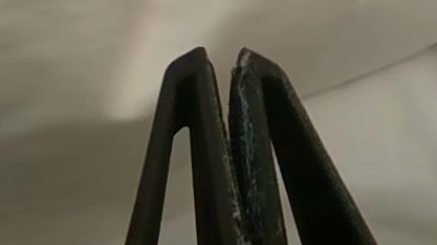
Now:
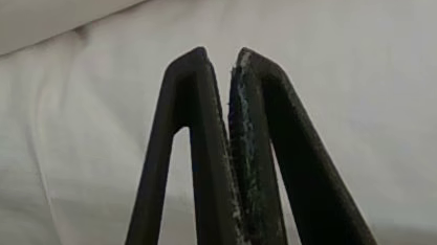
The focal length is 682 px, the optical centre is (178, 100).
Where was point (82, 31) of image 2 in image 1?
out of view
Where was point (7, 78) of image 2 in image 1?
[392, 93]
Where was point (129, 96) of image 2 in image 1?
out of view
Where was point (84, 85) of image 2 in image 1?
out of view
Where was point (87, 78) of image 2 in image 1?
out of view
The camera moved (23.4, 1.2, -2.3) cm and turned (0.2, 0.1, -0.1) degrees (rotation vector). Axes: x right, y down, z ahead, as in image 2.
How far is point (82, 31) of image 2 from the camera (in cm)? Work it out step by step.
Match in image 1: out of view, so can't triangulate
Depth by eye ≈ 45.4 cm
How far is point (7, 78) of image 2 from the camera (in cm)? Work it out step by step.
Match in image 1: (392, 93)
Lens distortion: small
With the camera's turn undone = (392, 93) rotated by (-0.2, -0.1, 0.1) degrees = (391, 96)
Parallax in x = 391 - 7 = 384 px
Pixels from centre = 391 - 178 = 213 px
Depth = (focal length · move right - pixels from centre · move ahead) / parallax = (682 · 23.4 - 213 · (-2.3)) / 384 = (15958.8 - (-489.9)) / 384 = 16448.7 / 384 = 42.8 cm
